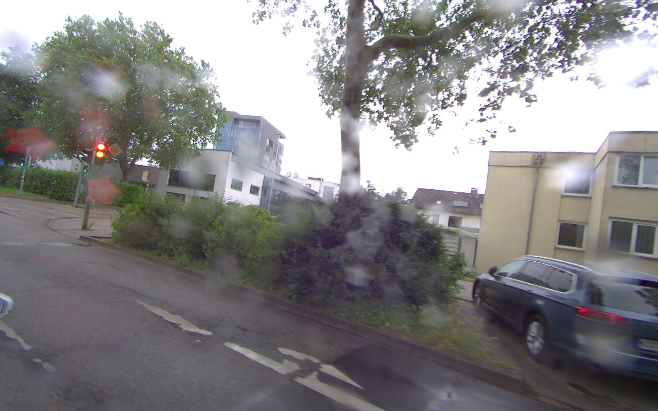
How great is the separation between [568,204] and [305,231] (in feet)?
58.5

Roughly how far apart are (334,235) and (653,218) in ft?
49.6

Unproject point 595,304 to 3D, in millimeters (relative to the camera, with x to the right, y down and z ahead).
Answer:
(3192, 1049, 4082)

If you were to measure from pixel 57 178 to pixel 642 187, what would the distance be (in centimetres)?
3934

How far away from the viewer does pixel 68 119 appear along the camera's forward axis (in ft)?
99.0

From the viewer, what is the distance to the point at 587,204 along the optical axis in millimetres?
18063

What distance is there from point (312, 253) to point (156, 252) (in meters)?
5.42

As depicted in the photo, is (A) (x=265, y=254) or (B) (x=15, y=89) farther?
(B) (x=15, y=89)

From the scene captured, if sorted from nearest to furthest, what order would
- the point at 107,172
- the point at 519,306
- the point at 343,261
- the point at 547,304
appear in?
1. the point at 547,304
2. the point at 519,306
3. the point at 343,261
4. the point at 107,172

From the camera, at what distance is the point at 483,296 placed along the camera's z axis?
7.44 m

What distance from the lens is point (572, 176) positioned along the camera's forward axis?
20.7 m

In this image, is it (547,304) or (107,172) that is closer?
(547,304)

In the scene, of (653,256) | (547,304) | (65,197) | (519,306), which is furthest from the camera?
(65,197)

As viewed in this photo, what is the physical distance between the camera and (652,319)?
3.93m

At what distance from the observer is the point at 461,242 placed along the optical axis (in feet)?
51.8

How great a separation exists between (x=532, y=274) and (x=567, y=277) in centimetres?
93

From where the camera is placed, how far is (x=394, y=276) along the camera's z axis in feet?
21.0

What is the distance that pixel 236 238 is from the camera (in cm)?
824

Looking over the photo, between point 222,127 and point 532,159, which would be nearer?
point 532,159

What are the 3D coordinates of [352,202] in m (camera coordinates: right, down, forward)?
(0.48, -0.27, 7.47)

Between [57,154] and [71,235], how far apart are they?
38913mm

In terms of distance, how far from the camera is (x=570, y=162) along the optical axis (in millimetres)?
18528

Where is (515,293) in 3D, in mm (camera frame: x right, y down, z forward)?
(3188, 1298, 5812)
